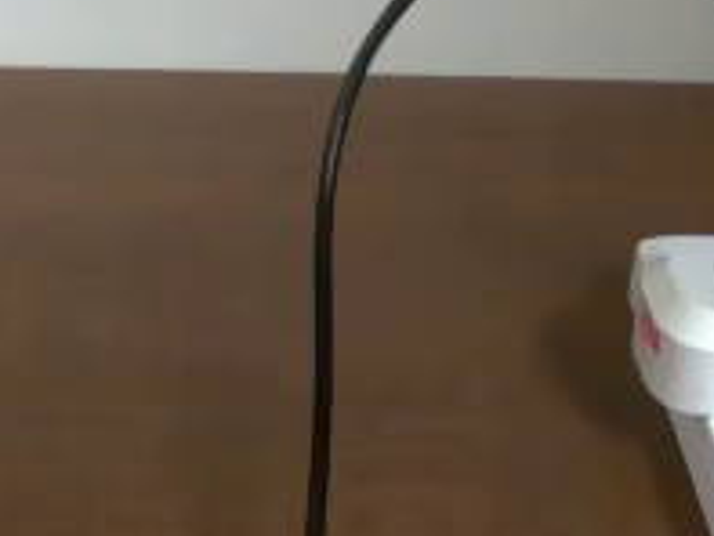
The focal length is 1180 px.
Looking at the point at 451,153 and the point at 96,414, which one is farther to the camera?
the point at 451,153

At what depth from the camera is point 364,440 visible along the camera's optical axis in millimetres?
380

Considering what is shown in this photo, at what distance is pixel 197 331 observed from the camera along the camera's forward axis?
0.425m

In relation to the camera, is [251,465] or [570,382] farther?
[570,382]

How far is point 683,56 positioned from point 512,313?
251 millimetres

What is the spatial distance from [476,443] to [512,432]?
0.043 feet

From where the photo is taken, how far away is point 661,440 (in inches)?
15.31

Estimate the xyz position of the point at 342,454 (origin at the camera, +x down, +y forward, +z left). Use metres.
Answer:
(0.058, 0.373, 0.005)

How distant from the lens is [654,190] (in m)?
0.531

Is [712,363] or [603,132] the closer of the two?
[712,363]

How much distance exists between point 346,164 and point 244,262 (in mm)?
94

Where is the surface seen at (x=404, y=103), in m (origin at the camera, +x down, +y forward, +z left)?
(-0.084, 0.598, -0.023)

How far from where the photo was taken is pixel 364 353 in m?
0.418

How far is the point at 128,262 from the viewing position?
0.460 m

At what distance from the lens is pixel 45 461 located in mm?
361

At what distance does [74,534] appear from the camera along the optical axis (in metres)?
0.337

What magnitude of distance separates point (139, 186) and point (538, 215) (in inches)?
6.80

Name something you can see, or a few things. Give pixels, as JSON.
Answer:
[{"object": "cable", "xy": [324, 291]}]
